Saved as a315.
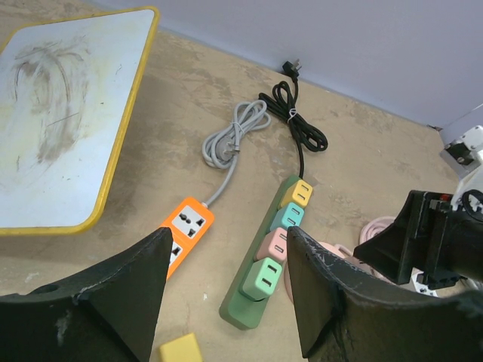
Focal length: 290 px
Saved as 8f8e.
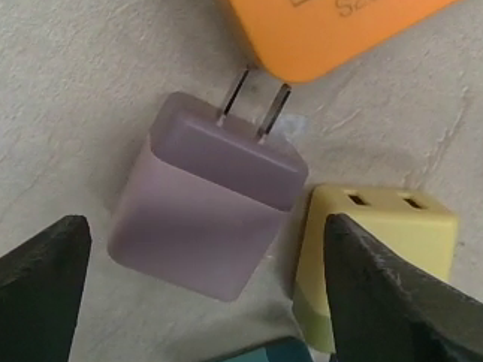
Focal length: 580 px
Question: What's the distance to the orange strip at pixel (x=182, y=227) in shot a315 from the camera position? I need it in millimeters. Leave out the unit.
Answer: 368

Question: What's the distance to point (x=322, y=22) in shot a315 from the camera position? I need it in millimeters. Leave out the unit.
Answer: 594

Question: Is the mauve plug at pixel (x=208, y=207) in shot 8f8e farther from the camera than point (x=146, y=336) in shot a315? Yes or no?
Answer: Yes

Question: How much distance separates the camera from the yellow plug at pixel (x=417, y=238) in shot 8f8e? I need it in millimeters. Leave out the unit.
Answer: 168

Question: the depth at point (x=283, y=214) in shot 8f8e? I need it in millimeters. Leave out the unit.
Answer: 157

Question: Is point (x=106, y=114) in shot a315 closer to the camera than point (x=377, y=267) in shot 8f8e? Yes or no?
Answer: No

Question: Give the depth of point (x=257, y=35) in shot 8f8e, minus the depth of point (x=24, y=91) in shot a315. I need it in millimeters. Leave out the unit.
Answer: -189

